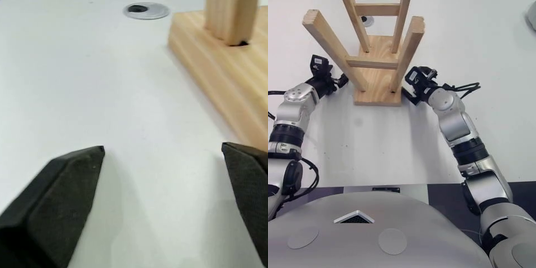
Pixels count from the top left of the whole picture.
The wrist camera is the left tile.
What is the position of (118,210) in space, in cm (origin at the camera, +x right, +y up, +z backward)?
(-0.8, -4.1, -9.0)

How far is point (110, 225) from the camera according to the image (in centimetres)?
8.6

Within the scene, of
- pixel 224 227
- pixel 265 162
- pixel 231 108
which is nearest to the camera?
pixel 265 162

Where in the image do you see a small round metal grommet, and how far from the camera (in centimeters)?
[146,9], 25.5 centimeters

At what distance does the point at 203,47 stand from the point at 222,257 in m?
0.147

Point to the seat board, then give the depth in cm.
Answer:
(257, 84), 10.4 cm

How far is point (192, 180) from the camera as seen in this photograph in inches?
3.80

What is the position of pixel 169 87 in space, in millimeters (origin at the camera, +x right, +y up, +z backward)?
(32, 42, -150)

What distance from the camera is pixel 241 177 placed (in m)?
0.070

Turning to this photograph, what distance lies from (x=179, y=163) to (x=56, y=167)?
0.224 feet

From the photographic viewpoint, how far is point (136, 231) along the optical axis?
83 mm

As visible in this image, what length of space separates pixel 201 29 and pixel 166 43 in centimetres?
4.9

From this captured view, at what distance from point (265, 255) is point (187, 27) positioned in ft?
0.586

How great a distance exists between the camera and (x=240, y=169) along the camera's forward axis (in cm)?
7.1

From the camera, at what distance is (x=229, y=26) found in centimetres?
12.7

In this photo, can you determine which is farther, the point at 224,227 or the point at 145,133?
the point at 145,133

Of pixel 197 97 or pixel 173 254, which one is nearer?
pixel 173 254

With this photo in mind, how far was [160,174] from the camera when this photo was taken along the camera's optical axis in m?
0.100

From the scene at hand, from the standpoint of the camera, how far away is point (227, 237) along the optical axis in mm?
78
